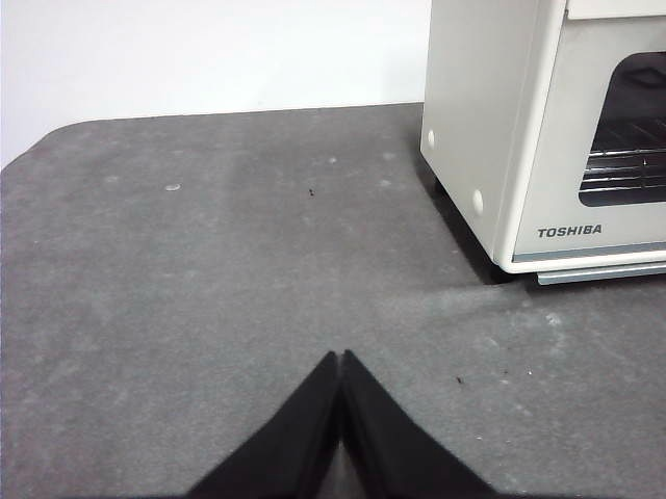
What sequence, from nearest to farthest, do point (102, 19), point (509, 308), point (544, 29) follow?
point (544, 29) → point (509, 308) → point (102, 19)

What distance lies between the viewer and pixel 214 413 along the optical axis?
251 millimetres

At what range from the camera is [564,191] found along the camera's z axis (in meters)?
0.277

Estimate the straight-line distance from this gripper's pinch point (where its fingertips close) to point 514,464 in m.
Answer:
0.147

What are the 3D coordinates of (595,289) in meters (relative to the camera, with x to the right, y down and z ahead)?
(0.177, 0.027, 0.329)

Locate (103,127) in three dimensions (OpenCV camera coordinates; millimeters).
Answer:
(-325, -168, 650)

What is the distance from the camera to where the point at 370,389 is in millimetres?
96

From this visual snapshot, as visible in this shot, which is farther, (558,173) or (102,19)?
(102,19)

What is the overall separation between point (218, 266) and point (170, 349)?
8.9 cm

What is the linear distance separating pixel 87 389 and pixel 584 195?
1.011 feet

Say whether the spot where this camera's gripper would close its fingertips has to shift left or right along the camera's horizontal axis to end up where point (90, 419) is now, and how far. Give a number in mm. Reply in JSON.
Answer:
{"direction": "left", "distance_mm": 133}

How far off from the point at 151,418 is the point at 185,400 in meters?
0.019

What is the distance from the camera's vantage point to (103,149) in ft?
1.904

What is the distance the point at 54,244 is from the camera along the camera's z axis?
0.396m

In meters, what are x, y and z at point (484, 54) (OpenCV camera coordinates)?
(0.089, -0.121, 0.294)

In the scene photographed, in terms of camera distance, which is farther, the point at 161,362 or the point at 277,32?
the point at 277,32

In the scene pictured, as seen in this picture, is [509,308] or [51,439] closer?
[51,439]

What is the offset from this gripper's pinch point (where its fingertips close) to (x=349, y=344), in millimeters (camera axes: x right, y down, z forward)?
(4, 29, 167)

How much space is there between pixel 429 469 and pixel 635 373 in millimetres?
253

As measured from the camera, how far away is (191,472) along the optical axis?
0.734 ft

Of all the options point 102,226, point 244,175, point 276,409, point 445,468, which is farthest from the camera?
point 244,175

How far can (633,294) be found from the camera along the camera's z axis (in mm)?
324

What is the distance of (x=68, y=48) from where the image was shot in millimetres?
610

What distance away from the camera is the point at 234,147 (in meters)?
0.575

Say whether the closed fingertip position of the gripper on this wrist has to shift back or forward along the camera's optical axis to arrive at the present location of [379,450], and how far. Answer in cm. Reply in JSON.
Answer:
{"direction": "back", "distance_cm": 4.9}

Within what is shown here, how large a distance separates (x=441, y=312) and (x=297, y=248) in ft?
0.426

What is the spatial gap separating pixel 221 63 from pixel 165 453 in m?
0.548
